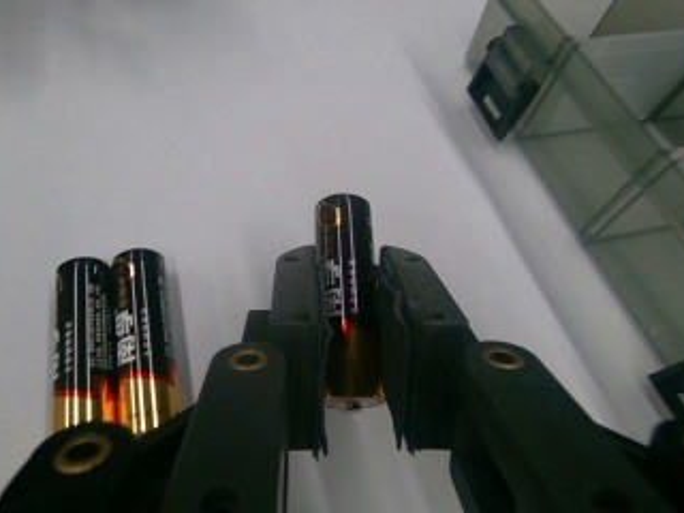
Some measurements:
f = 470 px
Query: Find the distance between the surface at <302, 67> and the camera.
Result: I'd estimate 7.5 inches.
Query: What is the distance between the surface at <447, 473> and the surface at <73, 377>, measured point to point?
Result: My estimate is 3.7 inches.
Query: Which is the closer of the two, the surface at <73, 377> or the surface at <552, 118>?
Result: The surface at <73, 377>.
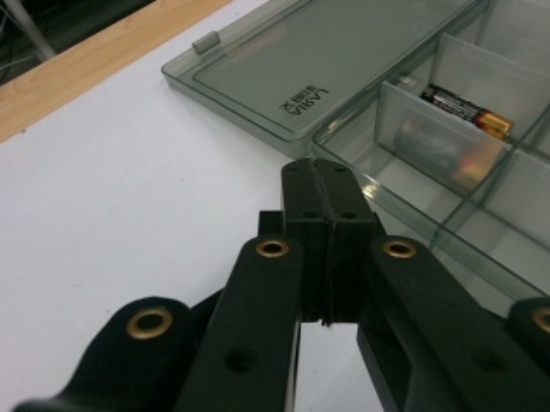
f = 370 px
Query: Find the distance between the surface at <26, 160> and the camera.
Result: I'd estimate 9.3 inches.
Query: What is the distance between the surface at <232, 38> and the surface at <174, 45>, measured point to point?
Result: My estimate is 1.9 inches.
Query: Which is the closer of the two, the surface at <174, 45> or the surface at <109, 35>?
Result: The surface at <174, 45>.
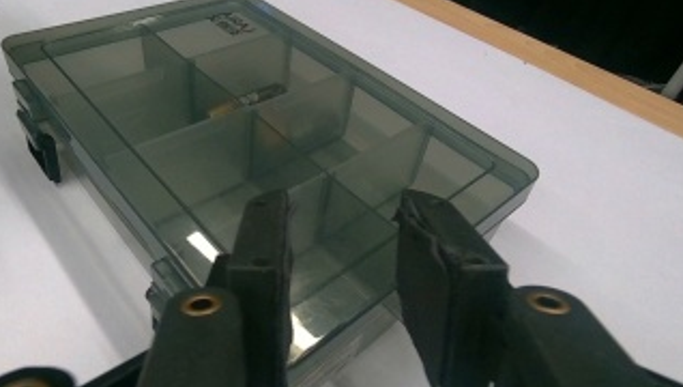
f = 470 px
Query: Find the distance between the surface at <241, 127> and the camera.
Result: I'd estimate 7.7 inches.
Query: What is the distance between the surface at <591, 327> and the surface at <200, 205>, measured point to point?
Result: My estimate is 6.6 inches.
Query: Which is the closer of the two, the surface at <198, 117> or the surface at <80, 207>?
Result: The surface at <80, 207>.
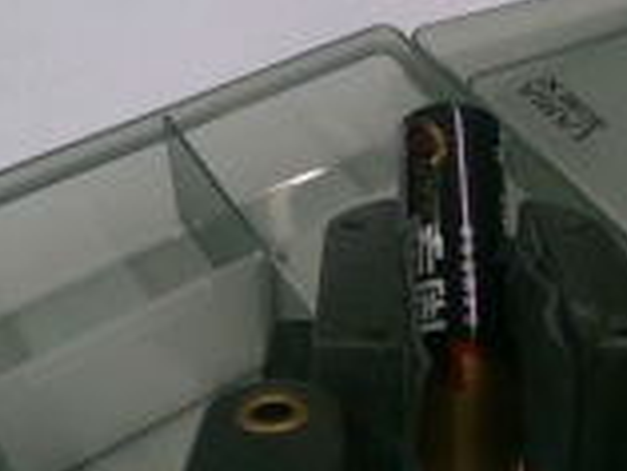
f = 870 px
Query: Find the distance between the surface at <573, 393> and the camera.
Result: I'd estimate 3.0 inches.
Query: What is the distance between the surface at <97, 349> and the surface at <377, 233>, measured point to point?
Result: My estimate is 3.4 inches.
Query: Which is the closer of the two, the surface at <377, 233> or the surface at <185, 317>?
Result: The surface at <377, 233>.
